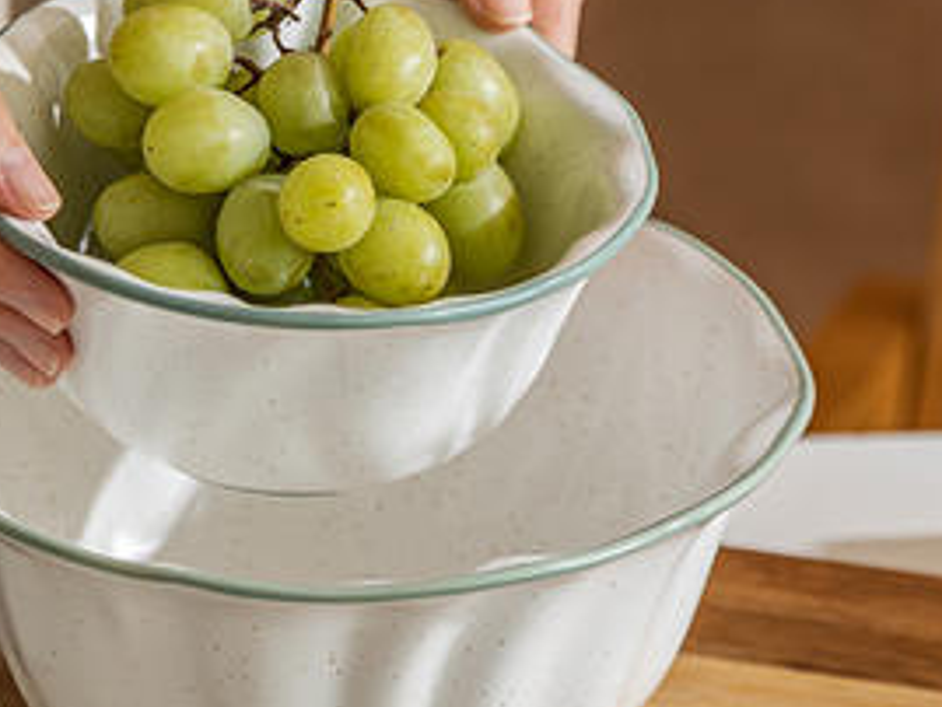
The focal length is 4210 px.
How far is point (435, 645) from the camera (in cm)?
93.7
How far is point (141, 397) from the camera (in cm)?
95.5
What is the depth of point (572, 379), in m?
1.07
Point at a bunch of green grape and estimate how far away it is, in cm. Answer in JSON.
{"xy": [299, 127], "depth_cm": 95.9}
